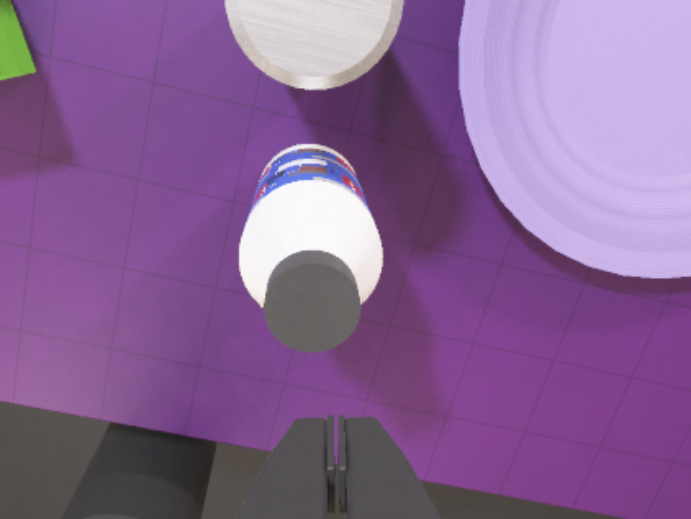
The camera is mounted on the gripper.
So is the bottle located at [310, 243] further from the camera than 0.1 m, would you say? (yes/no)

Yes

So is pixel [451, 207] further from the camera than 0.1 m, would you say? (yes/no)

Yes

So is pixel [434, 113] further from the camera than 0.8 m, would you say? (yes/no)

No

So is pixel [537, 441] further from the camera than 0.9 m, would you say? (yes/no)

No

So is pixel [608, 82] further from the camera than 0.2 m, would you say? (yes/no)

Yes

